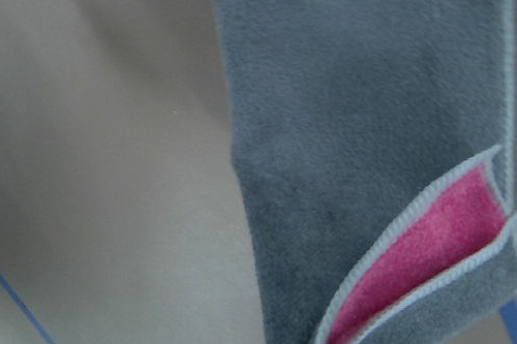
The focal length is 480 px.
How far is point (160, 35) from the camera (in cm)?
24.1
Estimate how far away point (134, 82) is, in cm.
26.1
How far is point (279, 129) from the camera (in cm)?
23.8
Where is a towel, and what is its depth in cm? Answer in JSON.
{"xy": [365, 26], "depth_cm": 20.6}
